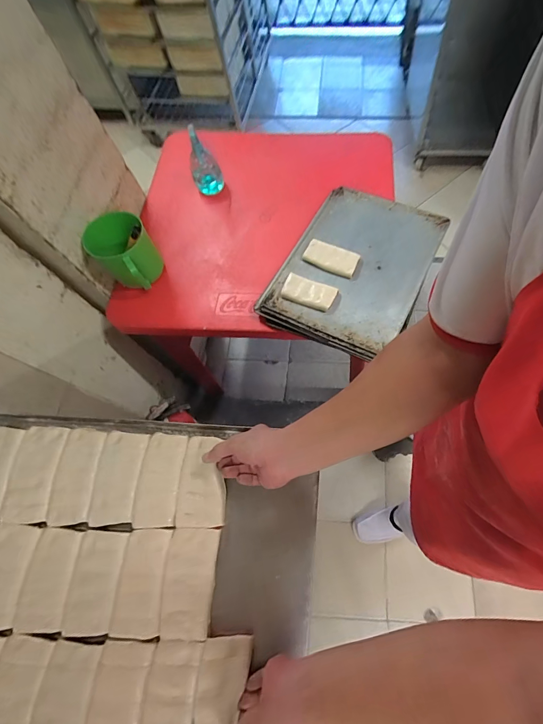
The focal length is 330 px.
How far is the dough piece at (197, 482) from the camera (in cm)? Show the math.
Opposite edges: (204, 436), (199, 528)
Actual span ≈ 14.3 cm
Span in pixels = √((204 - 199)² + (528 - 436)²) = 92 px
Distance from the camera = focal length × actual span / span in pixels = 330 × 14.3 / 92 = 51.3 cm
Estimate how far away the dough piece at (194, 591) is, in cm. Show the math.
Opposite edges: (195, 529), (181, 640)
Actual span ≈ 15.8 cm
Span in pixels = √((195 - 181)² + (640 - 529)²) = 112 px
Distance from the camera = focal length × actual span / span in pixels = 330 × 15.8 / 112 = 46.6 cm
